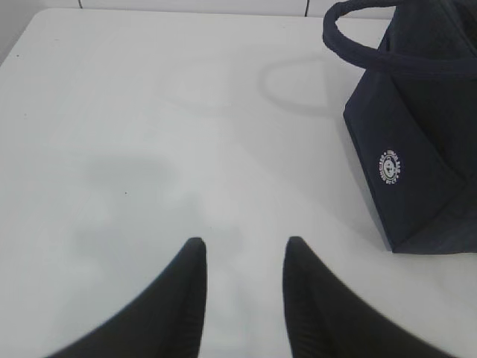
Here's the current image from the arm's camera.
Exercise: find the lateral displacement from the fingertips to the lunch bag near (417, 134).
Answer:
Maybe 11.5 cm right.
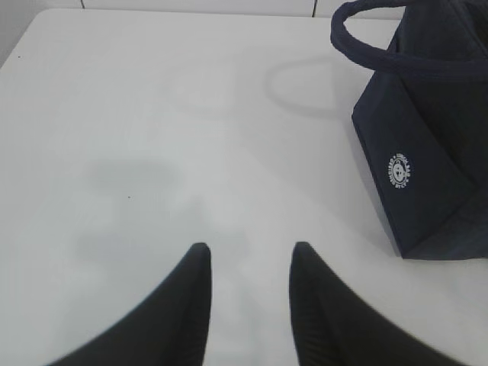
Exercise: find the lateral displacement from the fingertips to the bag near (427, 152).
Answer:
Maybe 11.5 cm right.
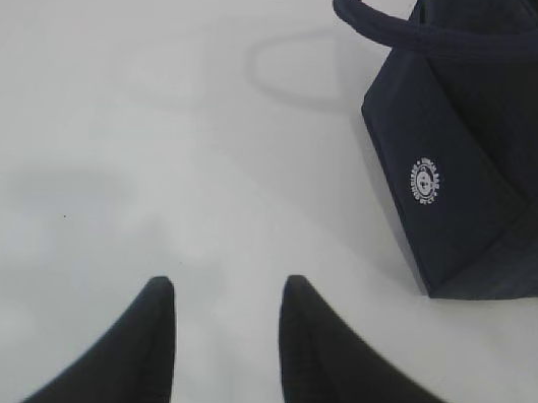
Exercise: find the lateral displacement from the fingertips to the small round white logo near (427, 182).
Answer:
Maybe 11.2 cm right.
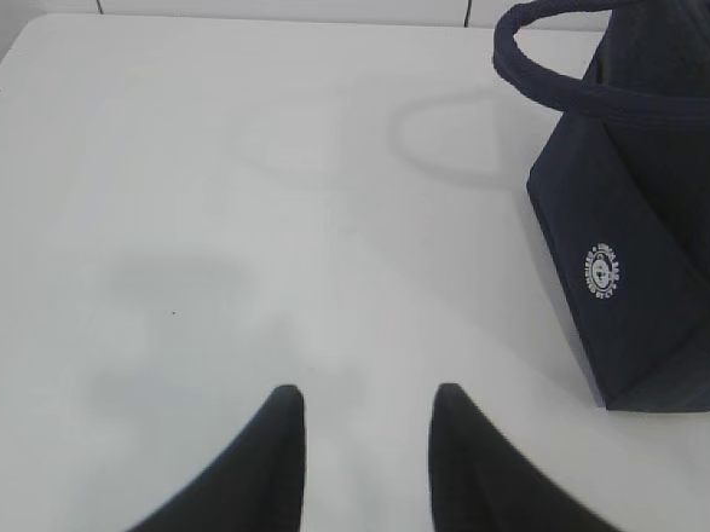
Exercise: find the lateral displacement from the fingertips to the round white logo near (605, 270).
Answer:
Maybe 11.2 cm right.
